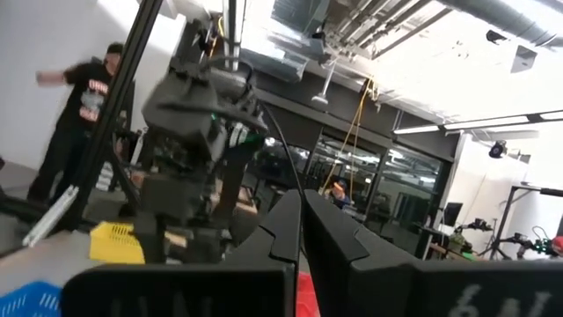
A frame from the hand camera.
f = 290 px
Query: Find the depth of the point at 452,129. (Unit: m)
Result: 4.33
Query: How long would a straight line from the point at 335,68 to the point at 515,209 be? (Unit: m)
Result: 3.05
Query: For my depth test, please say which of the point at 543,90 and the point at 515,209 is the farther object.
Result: point at 515,209
